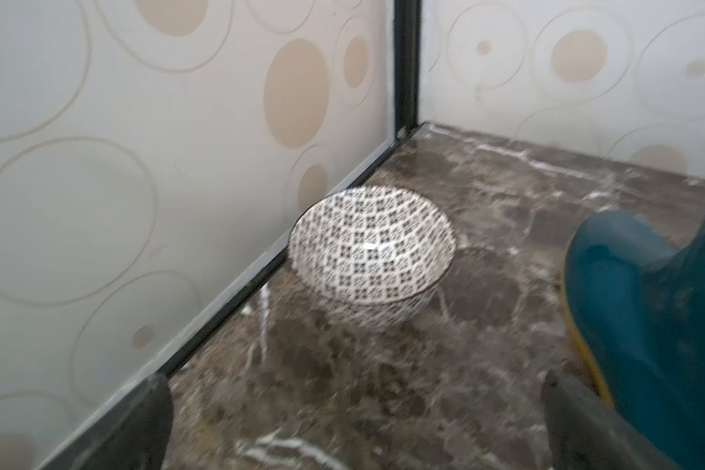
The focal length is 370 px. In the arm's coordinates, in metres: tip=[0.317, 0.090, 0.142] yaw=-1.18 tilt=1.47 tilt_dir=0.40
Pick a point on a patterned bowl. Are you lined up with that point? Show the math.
Patterned bowl: pixel (371, 249)
Spot straight below the gripper: below the image
Gap right in the image ≈ 0.007 m
Gap up in the image ≈ 0.183 m
Image right, in the arm's axes = (cos(yaw), sin(yaw)) = (cos(-1.18), sin(-1.18)) = (0.381, -0.925)
Image up, in the arm's axes = (-sin(yaw), cos(yaw)) = (0.925, 0.381)
Move = gap right · image right + gap up · image up = 0.007 · (0.381, -0.925) + 0.183 · (0.925, 0.381) = (0.172, 0.063) m
New position = tip + move = (0.317, 0.090) + (0.172, 0.063) = (0.489, 0.153) m
Distance to move = √(0.172² + 0.063²) = 0.183 m
Lined up (within 0.02 m)? 0.183 ≥ 0.02, so no
